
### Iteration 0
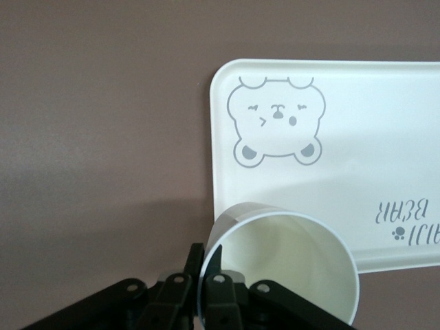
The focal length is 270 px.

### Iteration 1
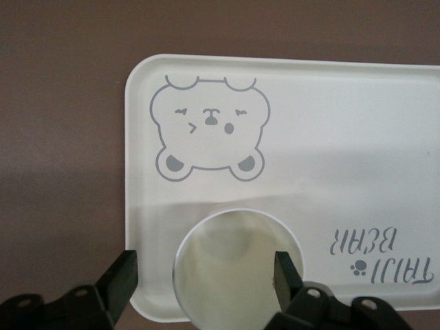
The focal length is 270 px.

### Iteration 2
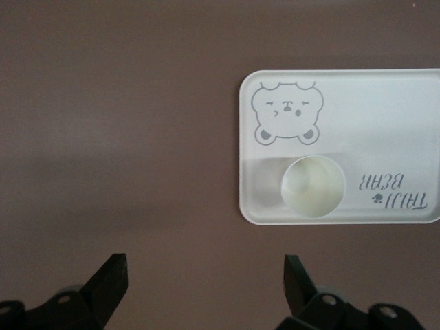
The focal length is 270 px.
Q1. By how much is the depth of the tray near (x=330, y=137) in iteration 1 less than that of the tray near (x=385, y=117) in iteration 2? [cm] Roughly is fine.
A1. 14 cm.

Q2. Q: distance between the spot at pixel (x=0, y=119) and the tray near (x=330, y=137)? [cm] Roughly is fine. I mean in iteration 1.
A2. 28 cm.

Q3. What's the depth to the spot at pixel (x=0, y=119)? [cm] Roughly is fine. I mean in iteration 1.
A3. 22 cm.

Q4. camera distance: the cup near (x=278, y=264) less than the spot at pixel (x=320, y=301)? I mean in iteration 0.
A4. No.

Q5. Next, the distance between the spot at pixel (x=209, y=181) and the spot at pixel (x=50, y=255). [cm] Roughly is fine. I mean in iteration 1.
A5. 15 cm.

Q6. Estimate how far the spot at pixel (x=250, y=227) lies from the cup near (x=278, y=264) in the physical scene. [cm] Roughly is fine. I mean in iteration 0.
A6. 3 cm.

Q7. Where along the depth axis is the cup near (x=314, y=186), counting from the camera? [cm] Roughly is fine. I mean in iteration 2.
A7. 39 cm.

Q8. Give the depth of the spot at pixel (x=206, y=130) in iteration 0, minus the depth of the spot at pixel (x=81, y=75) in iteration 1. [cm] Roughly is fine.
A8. 4 cm.

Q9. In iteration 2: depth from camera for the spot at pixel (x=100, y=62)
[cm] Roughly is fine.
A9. 38 cm.

